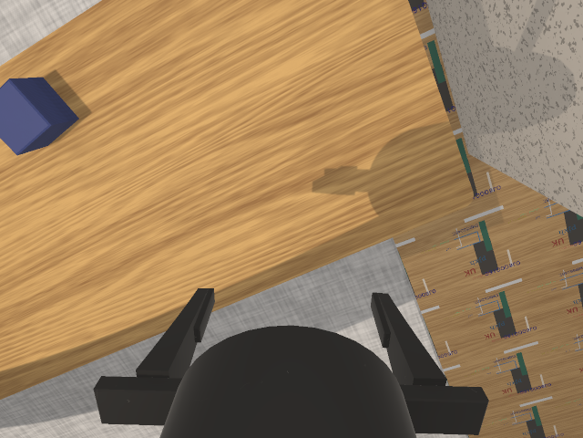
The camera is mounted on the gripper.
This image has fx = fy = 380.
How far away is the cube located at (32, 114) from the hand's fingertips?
Approximately 7.9 inches

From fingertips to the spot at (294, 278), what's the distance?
Approximately 5.6 inches

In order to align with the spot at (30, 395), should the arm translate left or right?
Left

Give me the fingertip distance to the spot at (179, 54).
Approximately 7.1 inches

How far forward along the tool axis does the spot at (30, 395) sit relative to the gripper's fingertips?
Approximately 5.1 inches

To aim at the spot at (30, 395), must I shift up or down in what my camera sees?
Down

